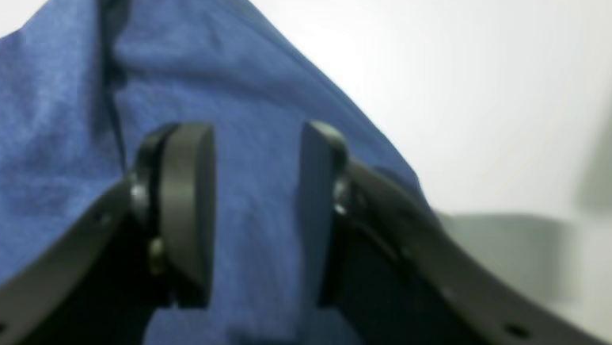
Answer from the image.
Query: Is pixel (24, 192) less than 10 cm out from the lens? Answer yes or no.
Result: No.
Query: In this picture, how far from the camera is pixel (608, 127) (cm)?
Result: 18.6
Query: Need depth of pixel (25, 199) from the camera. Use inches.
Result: 9.2
